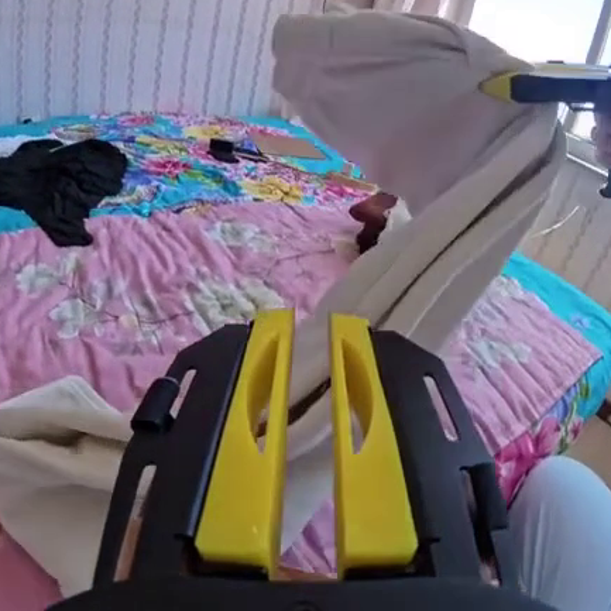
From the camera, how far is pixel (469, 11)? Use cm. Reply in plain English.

Pixel (469, 11) appears at a camera distance of 234.7 centimetres.

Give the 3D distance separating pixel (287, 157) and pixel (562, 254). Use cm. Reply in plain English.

Measured in 3D, the distance from pixel (287, 157) to pixel (562, 254) is 155.8 centimetres.

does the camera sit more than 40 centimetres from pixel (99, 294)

Yes

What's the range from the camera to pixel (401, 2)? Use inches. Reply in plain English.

Measured from the camera, pixel (401, 2) is 92.4 inches away.

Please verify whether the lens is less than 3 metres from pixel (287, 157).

Yes

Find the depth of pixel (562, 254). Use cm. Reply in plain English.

Looking through the camera, pixel (562, 254) is about 188.5 centimetres away.

